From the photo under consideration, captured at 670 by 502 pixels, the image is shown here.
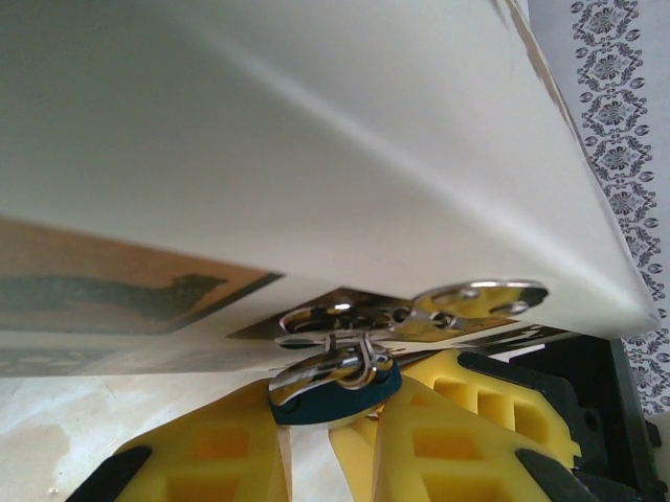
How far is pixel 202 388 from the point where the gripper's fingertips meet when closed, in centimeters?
7.8

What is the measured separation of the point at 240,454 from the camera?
0.069 meters

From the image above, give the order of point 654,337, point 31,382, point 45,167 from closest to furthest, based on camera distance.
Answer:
point 45,167
point 31,382
point 654,337

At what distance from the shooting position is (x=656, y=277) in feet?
1.731

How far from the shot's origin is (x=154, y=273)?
0.049 metres

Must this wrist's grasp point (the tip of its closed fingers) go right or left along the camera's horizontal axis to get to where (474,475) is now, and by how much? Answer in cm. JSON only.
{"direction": "right", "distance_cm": 2.0}

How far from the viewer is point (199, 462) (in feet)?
0.197

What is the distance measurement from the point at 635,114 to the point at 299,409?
63.4 centimetres

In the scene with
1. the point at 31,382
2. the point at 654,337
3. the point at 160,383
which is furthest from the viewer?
the point at 654,337

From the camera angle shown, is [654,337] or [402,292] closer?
[402,292]

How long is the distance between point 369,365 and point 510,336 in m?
0.052

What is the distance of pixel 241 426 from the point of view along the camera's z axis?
0.071 metres

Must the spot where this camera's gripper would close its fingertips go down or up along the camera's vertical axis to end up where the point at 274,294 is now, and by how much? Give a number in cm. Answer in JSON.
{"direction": "up", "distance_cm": 2.9}

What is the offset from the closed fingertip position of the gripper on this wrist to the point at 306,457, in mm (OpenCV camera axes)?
(-11, 60, 97)

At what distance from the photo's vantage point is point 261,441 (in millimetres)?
66

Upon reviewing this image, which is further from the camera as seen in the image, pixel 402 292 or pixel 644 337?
pixel 644 337

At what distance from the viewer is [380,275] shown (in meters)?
0.055

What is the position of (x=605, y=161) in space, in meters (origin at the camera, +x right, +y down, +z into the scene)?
(0.373, -0.125, 0.547)

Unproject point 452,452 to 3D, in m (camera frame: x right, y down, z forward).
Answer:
(0.022, 0.035, 0.071)

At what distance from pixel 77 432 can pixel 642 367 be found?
66.3 centimetres

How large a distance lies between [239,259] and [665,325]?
0.662 metres

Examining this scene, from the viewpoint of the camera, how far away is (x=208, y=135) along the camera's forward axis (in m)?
0.032

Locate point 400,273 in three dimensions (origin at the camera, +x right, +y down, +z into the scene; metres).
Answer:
(0.010, 0.003, 0.055)

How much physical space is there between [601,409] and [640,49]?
57.5 centimetres

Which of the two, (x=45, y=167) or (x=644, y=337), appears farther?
(x=644, y=337)

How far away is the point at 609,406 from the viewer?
0.423ft

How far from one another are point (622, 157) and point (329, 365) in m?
0.620
